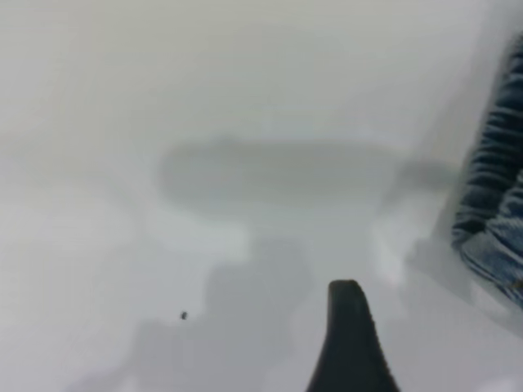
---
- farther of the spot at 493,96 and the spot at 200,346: the spot at 493,96
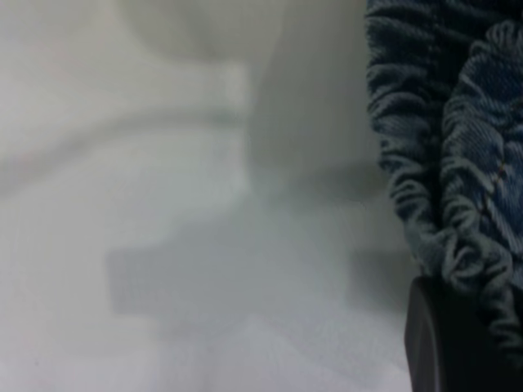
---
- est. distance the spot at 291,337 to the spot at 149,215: 2.1 in
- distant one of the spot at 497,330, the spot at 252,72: the spot at 252,72
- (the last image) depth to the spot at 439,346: 3.7 in
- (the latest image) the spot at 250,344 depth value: 5.6 in
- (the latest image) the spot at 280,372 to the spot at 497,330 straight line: 2.5 in
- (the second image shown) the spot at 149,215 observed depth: 5.3 in
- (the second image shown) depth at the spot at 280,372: 5.7 in
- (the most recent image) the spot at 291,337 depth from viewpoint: 5.7 in
